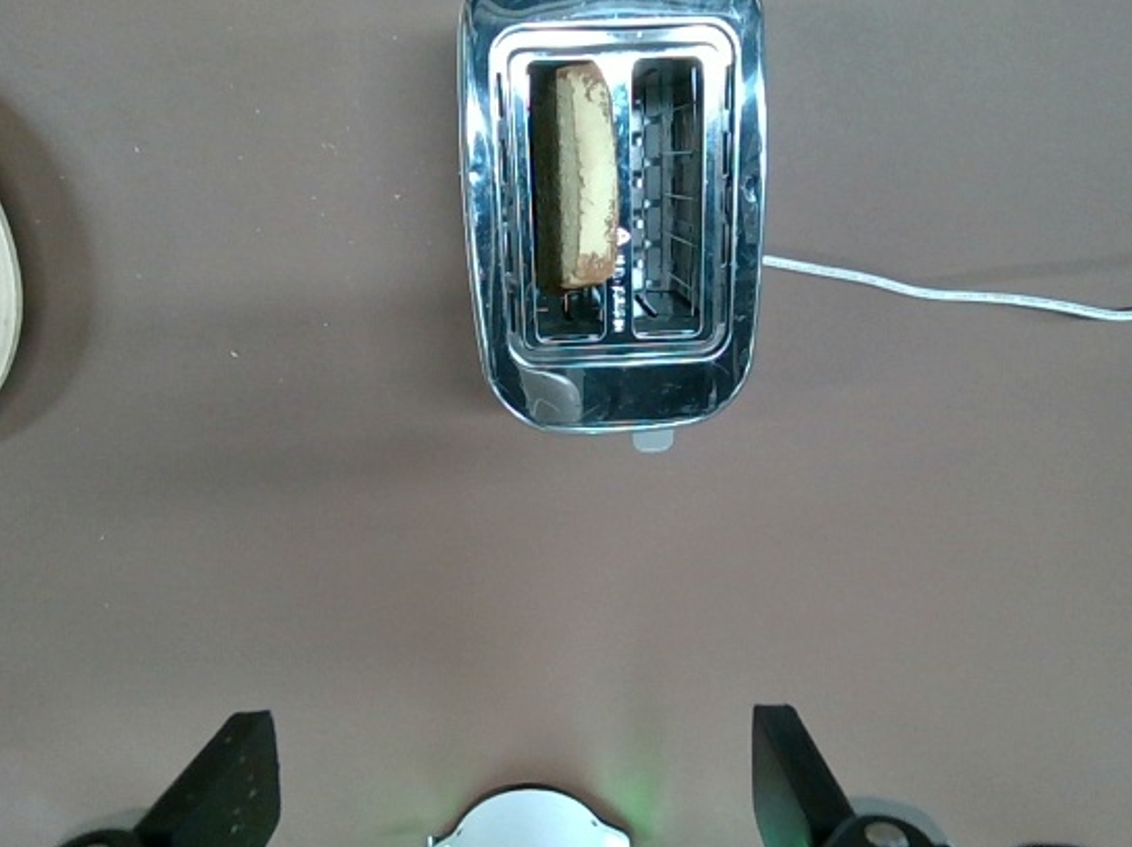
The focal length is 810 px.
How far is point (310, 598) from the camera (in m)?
0.668
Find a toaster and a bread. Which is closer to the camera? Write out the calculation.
Toaster: at (609, 372), depth ≈ 43.6 cm
Bread: at (580, 169), depth ≈ 38.7 cm
Comparison: 38.7 < 43.6
Closer: bread
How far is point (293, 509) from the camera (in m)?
0.643
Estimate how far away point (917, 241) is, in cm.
60.2
